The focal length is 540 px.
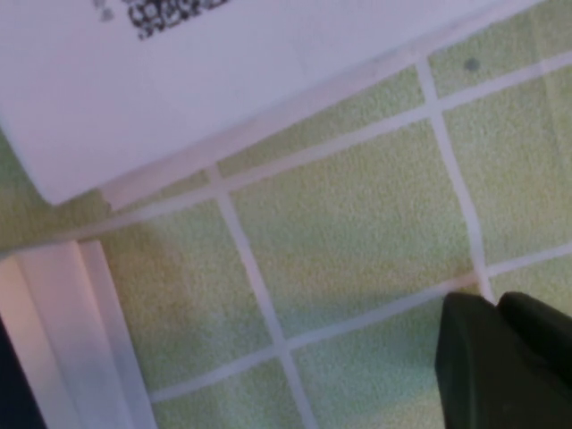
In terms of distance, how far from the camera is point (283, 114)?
0.371 feet

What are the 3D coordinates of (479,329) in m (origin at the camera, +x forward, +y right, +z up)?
(0.098, 0.036, -0.019)

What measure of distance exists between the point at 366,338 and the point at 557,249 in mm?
48

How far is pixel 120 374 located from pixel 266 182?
5.2 cm

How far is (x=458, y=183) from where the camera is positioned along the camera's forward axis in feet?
0.395

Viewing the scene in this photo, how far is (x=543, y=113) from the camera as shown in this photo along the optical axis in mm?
120

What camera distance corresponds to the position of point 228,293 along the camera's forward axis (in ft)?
0.390

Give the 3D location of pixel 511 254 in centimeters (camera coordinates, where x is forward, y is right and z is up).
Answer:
(12.5, 5.3, -0.7)

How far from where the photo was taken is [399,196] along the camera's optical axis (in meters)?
0.119

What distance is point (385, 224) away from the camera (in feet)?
0.394

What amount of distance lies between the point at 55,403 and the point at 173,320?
0.028 meters

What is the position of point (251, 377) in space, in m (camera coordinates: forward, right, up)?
(0.123, -0.007, -0.035)

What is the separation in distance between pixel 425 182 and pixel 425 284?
0.077 feet

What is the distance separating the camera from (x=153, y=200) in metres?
0.113

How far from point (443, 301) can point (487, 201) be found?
25 millimetres

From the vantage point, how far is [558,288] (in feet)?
0.418

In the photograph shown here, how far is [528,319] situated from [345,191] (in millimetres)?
44

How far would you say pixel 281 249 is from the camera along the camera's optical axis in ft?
0.389
